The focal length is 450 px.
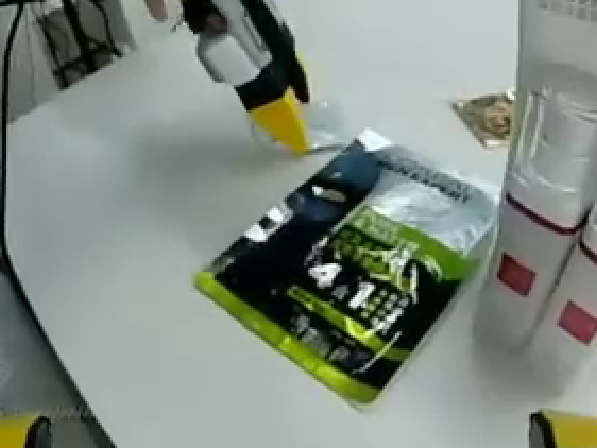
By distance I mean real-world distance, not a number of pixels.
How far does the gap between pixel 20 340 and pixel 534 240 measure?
27.5cm

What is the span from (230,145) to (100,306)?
0.506 ft

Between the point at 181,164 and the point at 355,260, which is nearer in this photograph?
the point at 355,260

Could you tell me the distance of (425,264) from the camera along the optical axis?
222 millimetres

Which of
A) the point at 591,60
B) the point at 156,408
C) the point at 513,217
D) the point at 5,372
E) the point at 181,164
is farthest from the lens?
the point at 181,164

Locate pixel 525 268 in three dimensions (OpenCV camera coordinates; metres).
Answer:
(0.081, 0.016, 0.145)

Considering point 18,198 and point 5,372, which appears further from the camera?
point 18,198

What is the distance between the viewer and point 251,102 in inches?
10.43

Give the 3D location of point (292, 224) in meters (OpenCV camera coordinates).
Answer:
(-0.004, 0.000, 0.256)

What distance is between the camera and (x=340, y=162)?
290mm

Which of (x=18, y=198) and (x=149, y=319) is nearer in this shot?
(x=149, y=319)

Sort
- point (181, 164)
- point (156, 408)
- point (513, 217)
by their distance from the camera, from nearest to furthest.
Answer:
point (513, 217) → point (156, 408) → point (181, 164)

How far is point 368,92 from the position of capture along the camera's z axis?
0.36 m

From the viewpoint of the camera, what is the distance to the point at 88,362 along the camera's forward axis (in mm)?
208

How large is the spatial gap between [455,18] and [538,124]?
1.394 ft

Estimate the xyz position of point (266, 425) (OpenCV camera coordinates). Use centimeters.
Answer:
(-1.3, 8.5, 17.6)

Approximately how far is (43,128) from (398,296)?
403 millimetres

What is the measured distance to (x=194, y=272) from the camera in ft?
0.80

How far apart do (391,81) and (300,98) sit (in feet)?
0.28

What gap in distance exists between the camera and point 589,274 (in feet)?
0.39

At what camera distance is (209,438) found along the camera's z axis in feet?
0.57

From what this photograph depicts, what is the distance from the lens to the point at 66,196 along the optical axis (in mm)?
317

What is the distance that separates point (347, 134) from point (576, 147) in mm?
213
